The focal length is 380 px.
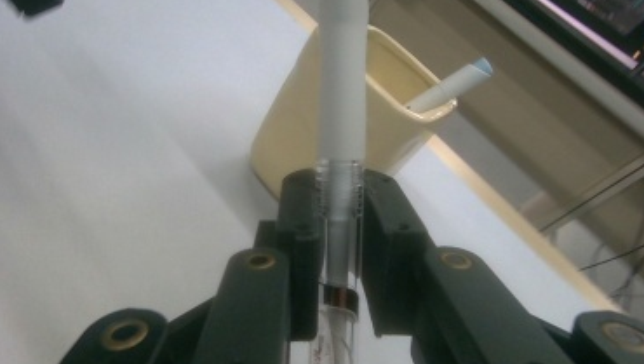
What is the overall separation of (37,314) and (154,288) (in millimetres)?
48

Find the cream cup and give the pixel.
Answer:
(387, 77)

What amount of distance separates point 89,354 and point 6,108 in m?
0.214

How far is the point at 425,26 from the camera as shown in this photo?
158.4 cm

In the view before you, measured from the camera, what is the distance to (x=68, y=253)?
171 mm

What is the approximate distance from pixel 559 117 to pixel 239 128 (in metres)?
1.551

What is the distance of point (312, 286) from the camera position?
7.6 centimetres

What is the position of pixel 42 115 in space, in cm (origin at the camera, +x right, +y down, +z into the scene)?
(-16.1, -3.8, 20.7)

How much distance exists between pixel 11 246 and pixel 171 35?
0.227m

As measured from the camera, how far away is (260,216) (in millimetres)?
248

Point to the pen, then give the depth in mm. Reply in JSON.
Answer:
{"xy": [342, 103], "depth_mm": 89}

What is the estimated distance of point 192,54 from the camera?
32.1 cm

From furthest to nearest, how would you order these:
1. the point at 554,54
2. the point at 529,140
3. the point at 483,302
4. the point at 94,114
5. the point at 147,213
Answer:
the point at 529,140 → the point at 554,54 → the point at 94,114 → the point at 147,213 → the point at 483,302

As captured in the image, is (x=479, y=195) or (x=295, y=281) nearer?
(x=295, y=281)

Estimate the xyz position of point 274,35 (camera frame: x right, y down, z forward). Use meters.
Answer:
(-0.055, -0.168, 0.427)

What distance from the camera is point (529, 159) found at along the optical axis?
1596 mm

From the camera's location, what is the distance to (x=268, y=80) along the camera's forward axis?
361mm

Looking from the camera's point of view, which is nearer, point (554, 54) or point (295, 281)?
point (295, 281)

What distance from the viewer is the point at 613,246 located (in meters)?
1.640
